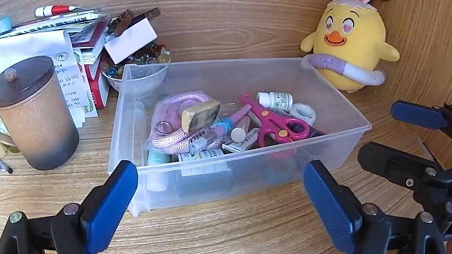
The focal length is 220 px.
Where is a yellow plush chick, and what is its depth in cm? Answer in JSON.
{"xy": [348, 43], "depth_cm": 32.7}
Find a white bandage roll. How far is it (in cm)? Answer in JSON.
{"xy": [304, 112], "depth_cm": 29.7}
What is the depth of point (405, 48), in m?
0.310
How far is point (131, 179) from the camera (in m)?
0.102
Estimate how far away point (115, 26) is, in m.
0.295
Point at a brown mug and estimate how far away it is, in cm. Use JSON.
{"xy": [45, 143], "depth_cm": 18.4}
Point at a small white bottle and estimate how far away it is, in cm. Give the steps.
Position in the image: (274, 101)
Opposite edges: (257, 99), (293, 102)
Apparent span = √((293 - 257)² + (102 - 99)²) = 36 px
Real span ≈ 5.3 cm
Depth = focal length × real span / apparent span = 220 × 5.3 / 36 = 32.4 cm
